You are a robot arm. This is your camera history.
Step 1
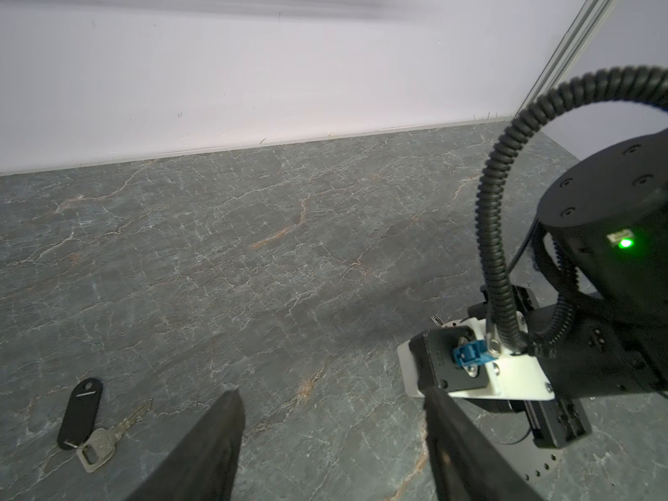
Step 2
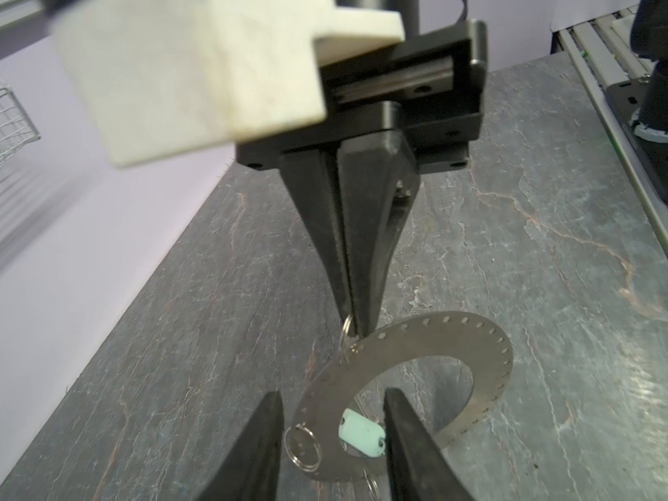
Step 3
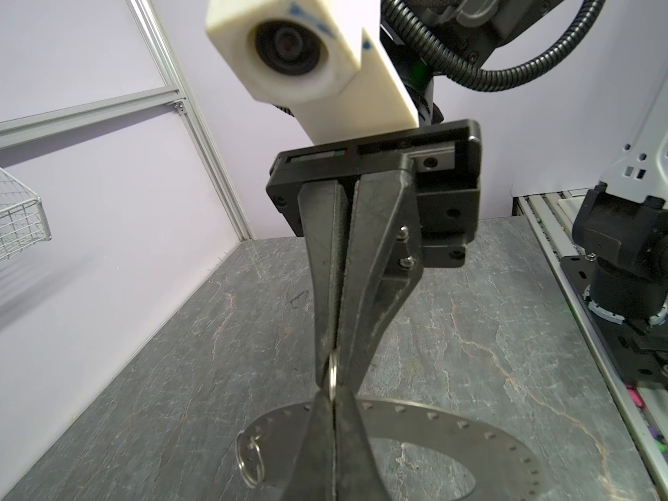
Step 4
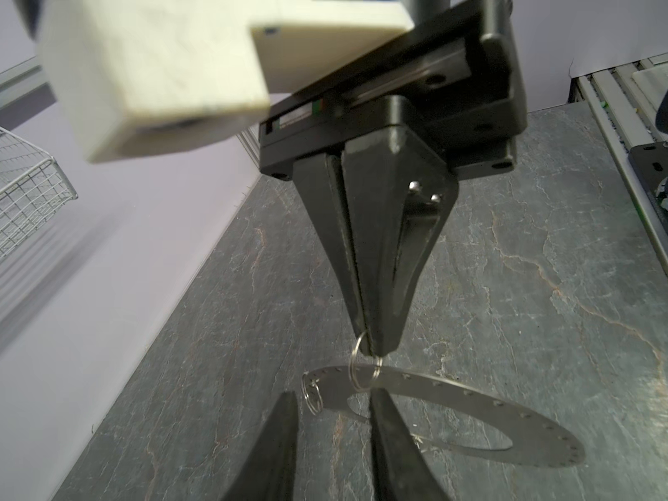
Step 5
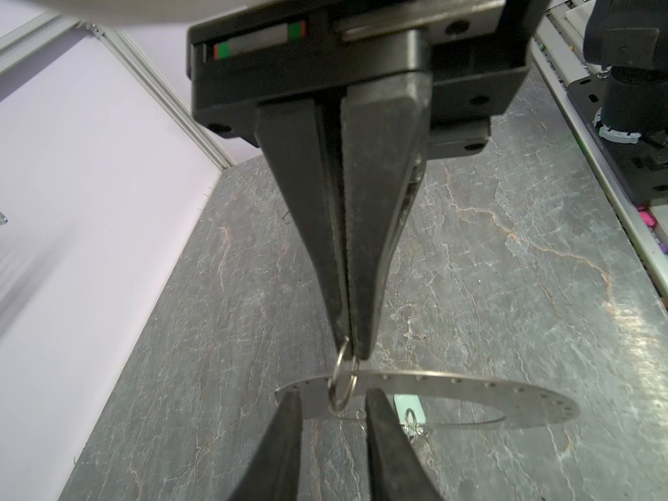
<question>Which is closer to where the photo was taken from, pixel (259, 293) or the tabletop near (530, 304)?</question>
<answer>tabletop near (530, 304)</answer>
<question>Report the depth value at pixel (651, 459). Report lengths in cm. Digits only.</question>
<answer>18.6</answer>
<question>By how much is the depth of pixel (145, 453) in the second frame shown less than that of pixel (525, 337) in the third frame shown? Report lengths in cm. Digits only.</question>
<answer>4.8</answer>
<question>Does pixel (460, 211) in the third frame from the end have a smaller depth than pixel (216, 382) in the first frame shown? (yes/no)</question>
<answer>Yes.</answer>
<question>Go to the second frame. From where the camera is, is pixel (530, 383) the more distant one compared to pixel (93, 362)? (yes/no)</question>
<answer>No.</answer>
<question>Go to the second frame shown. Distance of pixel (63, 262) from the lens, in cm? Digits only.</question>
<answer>45.8</answer>
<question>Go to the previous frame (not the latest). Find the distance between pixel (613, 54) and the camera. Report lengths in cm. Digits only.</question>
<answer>48.1</answer>
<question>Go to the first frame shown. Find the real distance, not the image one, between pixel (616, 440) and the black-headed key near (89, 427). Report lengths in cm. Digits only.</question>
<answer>46.8</answer>
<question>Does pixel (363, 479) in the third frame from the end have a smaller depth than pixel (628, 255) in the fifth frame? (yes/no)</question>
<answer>Yes.</answer>
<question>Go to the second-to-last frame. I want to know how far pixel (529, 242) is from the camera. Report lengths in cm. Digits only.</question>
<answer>35.4</answer>
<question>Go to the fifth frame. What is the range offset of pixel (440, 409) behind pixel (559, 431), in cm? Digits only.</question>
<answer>4.0</answer>
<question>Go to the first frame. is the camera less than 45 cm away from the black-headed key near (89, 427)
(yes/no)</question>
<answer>Yes.</answer>
